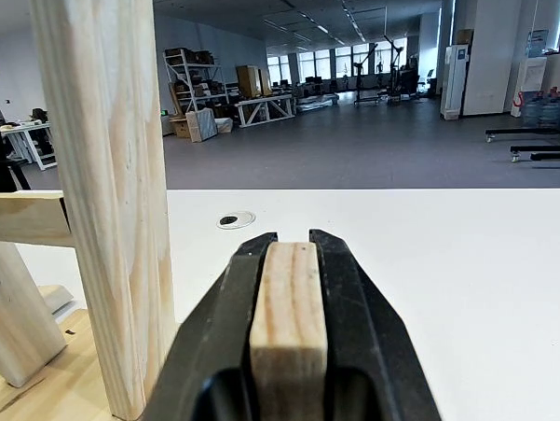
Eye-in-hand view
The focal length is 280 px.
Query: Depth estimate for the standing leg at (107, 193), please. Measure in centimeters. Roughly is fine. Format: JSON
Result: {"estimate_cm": 11}
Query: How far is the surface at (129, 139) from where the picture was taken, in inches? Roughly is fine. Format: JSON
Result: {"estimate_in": 4}
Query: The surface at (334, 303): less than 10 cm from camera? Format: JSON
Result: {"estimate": true}
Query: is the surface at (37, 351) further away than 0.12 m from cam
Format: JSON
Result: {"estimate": true}
